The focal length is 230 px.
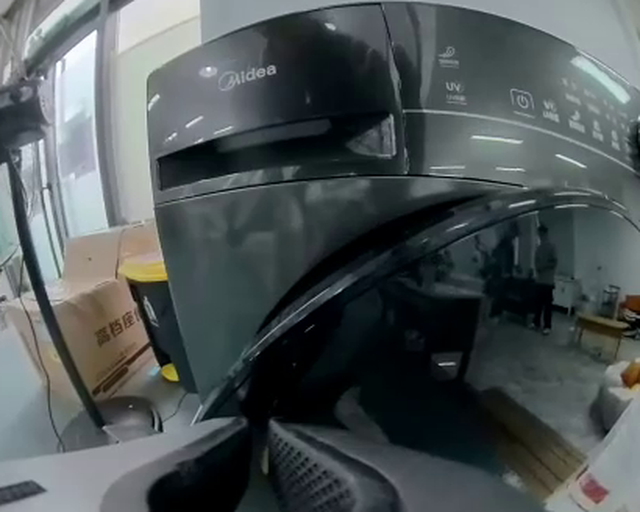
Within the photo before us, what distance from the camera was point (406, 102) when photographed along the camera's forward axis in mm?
147

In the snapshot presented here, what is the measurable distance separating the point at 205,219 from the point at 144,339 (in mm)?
1236

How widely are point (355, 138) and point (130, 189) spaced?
5.693 feet

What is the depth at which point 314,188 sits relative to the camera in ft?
0.539

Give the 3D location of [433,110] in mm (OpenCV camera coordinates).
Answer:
(77, -95, 146)

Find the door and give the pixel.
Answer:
(380,272)

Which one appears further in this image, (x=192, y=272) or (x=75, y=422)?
(x=75, y=422)

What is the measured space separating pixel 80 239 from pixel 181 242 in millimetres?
1302

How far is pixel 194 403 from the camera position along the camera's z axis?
0.750m

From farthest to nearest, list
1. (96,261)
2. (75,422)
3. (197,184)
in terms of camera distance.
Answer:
1. (96,261)
2. (75,422)
3. (197,184)

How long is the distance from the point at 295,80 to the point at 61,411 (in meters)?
1.396

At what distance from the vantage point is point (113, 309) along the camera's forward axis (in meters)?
0.774

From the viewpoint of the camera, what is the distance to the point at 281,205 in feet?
0.557

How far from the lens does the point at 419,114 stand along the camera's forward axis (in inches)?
5.79

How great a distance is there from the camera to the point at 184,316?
0.682 feet

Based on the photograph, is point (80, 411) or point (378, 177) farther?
point (80, 411)

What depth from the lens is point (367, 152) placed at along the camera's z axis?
0.511 ft

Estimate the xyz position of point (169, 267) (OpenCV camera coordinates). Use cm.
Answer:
(-14.4, 0.8, 19.6)
